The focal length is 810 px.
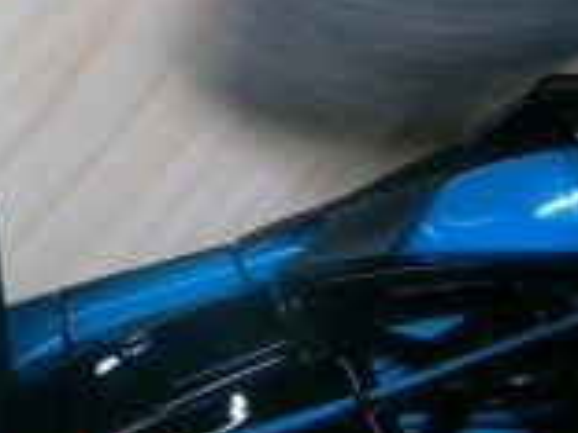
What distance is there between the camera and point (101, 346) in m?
0.089

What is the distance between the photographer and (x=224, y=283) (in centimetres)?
10.6

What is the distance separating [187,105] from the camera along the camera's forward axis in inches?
6.09

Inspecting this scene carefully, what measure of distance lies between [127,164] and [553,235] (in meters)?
0.076

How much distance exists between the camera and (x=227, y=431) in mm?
85

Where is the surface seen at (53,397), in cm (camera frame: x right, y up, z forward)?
(-2.4, -1.9, 8.3)

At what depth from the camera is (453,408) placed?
0.090 meters

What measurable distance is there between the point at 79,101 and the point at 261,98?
3.5 cm

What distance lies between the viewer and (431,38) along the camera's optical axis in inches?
6.55

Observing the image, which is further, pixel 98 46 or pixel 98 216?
pixel 98 46

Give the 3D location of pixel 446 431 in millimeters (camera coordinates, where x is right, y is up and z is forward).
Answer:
(17, -23, 89)

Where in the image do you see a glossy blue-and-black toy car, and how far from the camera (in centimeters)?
(376, 397), 8.8 centimeters

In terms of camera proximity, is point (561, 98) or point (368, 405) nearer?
point (368, 405)

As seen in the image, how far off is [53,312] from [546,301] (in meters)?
0.060

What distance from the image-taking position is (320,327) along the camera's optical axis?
94 millimetres

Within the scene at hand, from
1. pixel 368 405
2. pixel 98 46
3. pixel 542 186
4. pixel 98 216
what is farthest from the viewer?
pixel 98 46

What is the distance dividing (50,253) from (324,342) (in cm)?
6.3

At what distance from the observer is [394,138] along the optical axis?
0.497 feet
